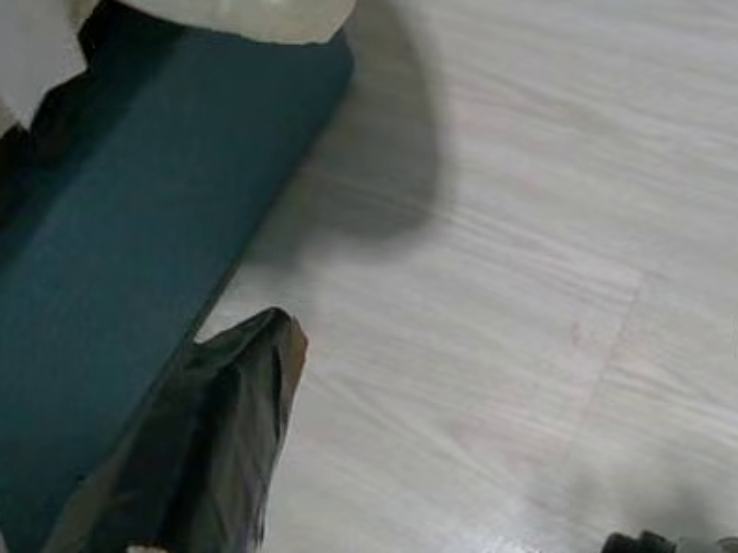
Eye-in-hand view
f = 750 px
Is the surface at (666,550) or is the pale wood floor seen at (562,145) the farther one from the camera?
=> the pale wood floor seen at (562,145)
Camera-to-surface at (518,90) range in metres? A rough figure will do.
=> 0.64m
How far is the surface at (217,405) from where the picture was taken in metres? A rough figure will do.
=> 0.08m
